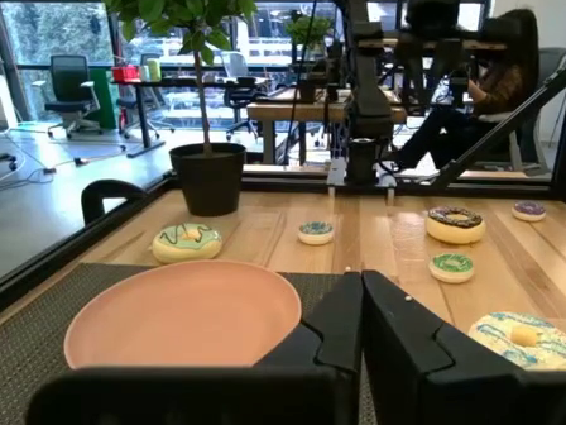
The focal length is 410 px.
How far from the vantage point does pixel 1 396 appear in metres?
0.323

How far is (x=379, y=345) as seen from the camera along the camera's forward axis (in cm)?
8.0

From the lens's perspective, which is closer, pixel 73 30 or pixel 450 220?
pixel 450 220

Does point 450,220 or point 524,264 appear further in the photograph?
point 450,220

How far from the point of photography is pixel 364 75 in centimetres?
68.2

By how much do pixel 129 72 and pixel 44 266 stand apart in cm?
412.8

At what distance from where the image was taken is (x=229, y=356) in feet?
1.116

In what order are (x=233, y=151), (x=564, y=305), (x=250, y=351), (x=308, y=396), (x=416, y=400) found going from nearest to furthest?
(x=308, y=396)
(x=416, y=400)
(x=250, y=351)
(x=564, y=305)
(x=233, y=151)

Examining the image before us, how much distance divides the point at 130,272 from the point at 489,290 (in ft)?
1.334

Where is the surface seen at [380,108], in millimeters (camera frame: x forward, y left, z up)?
(680, -166, 176)

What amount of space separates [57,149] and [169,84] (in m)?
1.560

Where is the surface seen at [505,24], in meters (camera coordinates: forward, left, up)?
(0.420, -0.241, 0.204)

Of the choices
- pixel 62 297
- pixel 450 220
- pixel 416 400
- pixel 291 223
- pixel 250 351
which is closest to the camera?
pixel 416 400

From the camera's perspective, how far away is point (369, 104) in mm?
679

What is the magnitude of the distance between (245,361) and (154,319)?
0.110m

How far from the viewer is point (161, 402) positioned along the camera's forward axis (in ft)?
0.117

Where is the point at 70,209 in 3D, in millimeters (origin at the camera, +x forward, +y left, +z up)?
(3193, 1559, 21)

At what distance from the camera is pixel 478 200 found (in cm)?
68.8

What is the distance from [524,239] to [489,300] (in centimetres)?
19.0

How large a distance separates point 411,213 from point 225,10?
1.337ft

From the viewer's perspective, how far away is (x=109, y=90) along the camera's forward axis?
4592mm

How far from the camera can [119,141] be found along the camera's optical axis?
4.924 m

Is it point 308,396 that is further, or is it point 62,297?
point 62,297
